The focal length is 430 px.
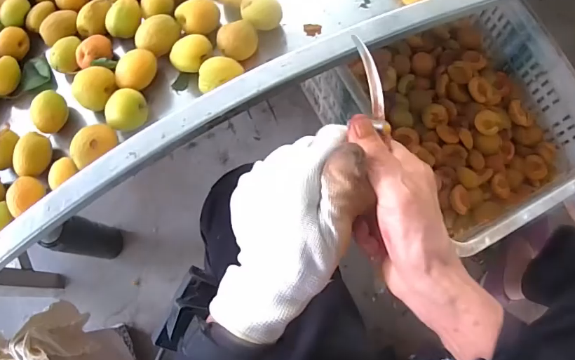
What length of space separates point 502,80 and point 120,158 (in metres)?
0.65

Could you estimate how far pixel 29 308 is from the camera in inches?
33.95

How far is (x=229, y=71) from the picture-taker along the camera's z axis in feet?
1.32

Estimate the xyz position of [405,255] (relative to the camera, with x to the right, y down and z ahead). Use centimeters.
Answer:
(7.3, 4.6, 25.6)

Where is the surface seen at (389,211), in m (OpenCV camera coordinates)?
(0.062, 0.018, 0.261)

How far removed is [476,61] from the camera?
70.2cm

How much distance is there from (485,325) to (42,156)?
439 millimetres

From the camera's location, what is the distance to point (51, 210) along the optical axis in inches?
14.16

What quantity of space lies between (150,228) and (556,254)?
71.0 cm

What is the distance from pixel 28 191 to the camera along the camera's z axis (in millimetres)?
386

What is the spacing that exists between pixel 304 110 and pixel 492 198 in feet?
1.30

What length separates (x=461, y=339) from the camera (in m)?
0.25

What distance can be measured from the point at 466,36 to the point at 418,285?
65.3 cm

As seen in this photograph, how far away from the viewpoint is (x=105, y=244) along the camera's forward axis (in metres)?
0.76

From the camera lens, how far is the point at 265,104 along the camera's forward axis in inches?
34.32

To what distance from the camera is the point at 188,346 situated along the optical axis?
28.5cm

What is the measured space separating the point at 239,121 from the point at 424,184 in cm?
62.1

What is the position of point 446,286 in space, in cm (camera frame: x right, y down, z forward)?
(9.8, 6.4, 24.9)
